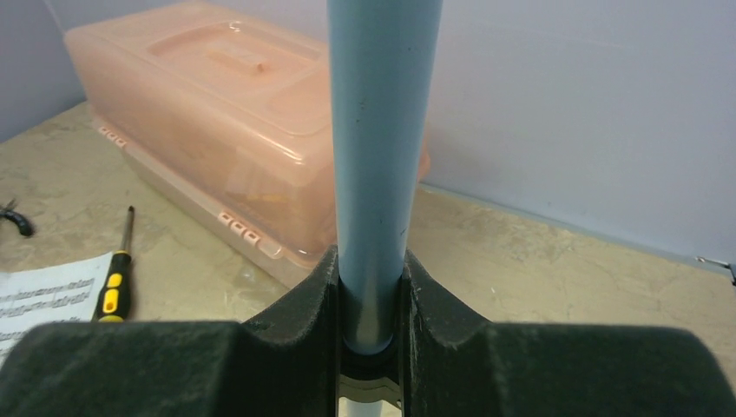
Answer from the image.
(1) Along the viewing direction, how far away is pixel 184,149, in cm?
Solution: 37.3
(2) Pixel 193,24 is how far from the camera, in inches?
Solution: 18.0
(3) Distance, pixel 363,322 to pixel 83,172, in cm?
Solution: 65.0
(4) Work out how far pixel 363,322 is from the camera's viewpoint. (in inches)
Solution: 4.6
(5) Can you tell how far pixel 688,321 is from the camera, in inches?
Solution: 17.2
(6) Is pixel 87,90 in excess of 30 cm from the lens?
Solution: Yes
